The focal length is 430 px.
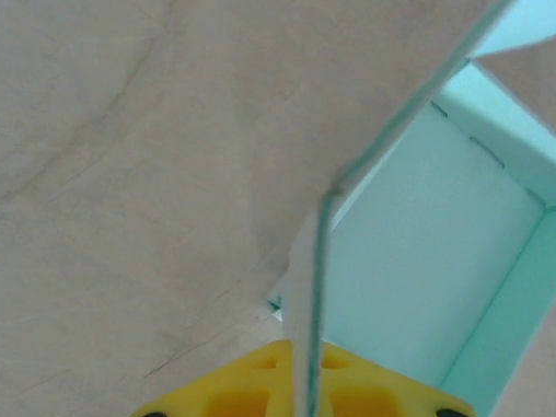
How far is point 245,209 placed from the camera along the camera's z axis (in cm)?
21.9

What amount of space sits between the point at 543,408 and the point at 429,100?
0.18 metres

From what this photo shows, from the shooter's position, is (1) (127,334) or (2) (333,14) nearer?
(1) (127,334)

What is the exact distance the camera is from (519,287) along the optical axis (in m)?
0.22

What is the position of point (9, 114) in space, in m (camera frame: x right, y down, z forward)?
(-0.129, -0.045, 0.209)

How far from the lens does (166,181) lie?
0.22m

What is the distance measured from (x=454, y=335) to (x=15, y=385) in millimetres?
210

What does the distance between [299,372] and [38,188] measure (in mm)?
179

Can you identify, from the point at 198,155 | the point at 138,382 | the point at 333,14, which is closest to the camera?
the point at 138,382

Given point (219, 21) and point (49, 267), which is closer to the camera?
point (49, 267)

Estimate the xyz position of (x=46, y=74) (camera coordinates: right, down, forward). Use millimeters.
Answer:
(-114, -66, 215)

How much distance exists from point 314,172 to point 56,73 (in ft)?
0.46

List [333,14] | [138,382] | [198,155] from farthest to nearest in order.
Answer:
1. [333,14]
2. [198,155]
3. [138,382]

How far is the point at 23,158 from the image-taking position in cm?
20.7

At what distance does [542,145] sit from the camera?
8.63 inches

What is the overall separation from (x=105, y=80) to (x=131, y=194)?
2.38 inches

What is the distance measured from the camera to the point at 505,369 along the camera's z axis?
200mm

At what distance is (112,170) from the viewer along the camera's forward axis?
21.2 centimetres

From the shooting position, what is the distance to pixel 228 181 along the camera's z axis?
220 mm

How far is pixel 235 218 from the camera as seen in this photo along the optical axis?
21.8 cm

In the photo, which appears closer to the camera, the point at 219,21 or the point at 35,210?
the point at 35,210

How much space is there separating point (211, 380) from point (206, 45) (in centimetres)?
19.7

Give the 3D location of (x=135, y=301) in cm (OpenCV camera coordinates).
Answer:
(-6.7, 4.4, 20.4)
